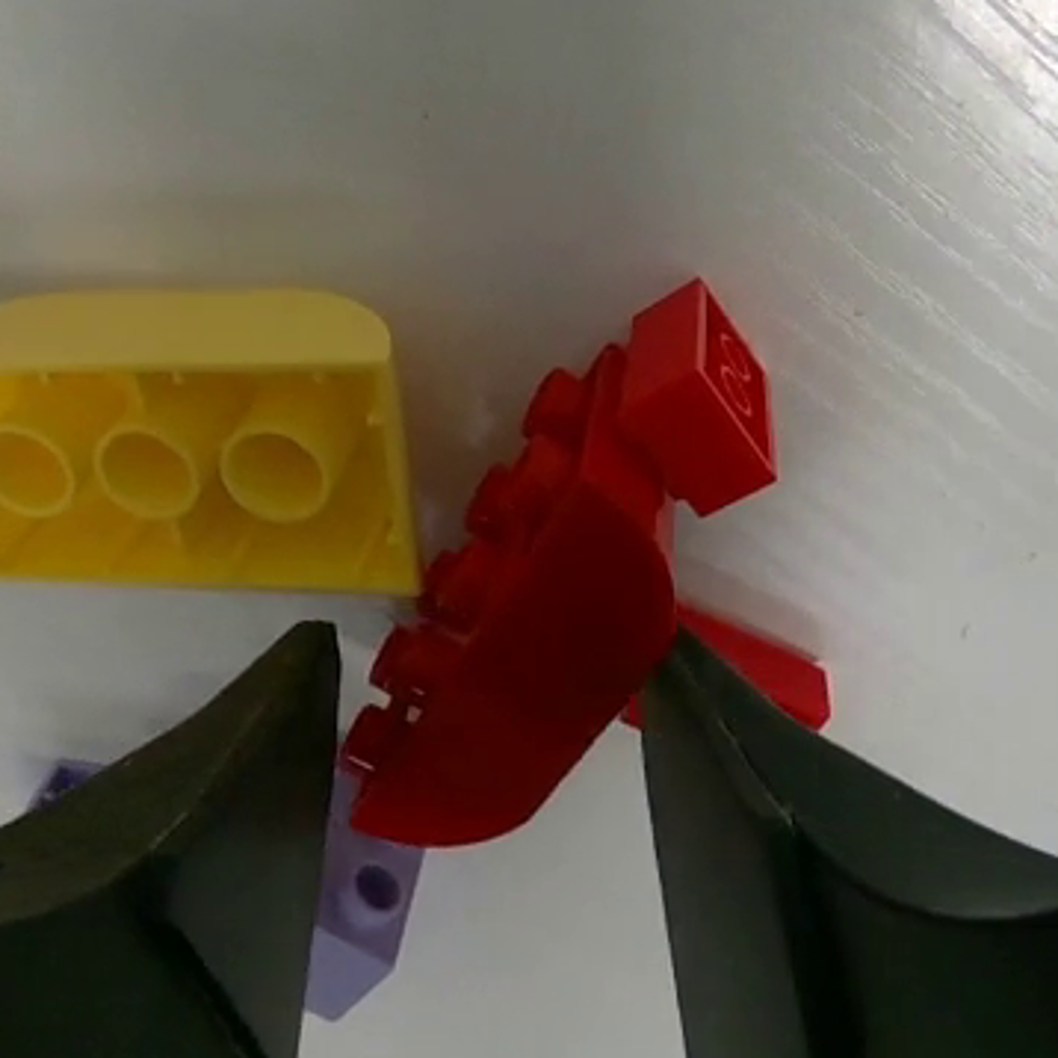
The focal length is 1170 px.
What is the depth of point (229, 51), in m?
0.129
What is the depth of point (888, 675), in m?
0.161
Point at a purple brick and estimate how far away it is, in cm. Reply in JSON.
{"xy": [373, 873], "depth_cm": 17.0}
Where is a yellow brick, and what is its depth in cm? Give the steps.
Position in the image: (104, 435)
Opposite edges: (140, 294), (140, 583)
Span in the image = 583 − 294 = 289 px
Real span ≈ 3.5 cm
Distance = focal length × real span / span in the image = 1170 × 3.5 / 289 = 14.2 cm
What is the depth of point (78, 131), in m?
0.136
